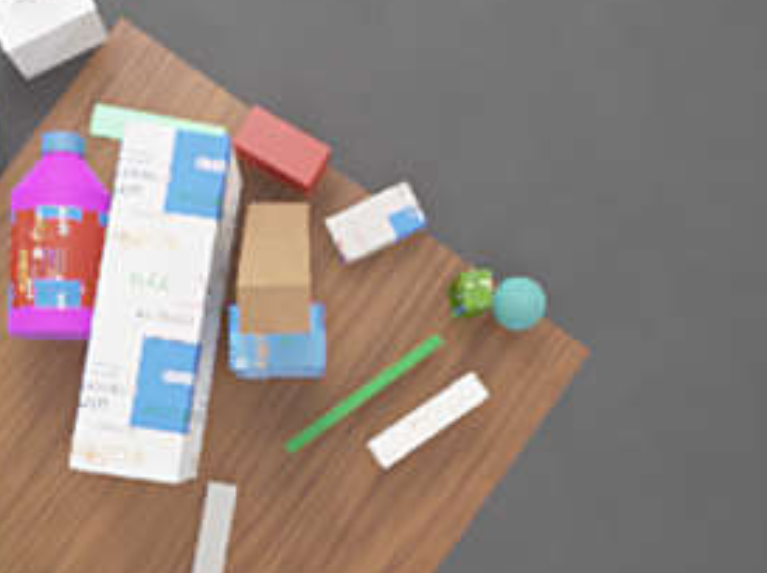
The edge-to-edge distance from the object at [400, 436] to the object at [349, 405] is 2.7 centimetres.
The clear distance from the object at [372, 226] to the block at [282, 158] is 2.5 centimetres.
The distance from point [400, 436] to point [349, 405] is 4.3 centimetres.
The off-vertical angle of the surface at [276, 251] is 30°.
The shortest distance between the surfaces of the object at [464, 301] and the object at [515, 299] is 0.8 centimetres.
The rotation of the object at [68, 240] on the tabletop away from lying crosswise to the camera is 90°.
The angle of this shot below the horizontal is 80°.
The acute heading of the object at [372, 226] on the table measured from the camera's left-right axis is 27°.
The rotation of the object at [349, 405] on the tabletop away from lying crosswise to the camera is 37°.
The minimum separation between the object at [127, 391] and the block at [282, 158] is 1.5 centimetres.
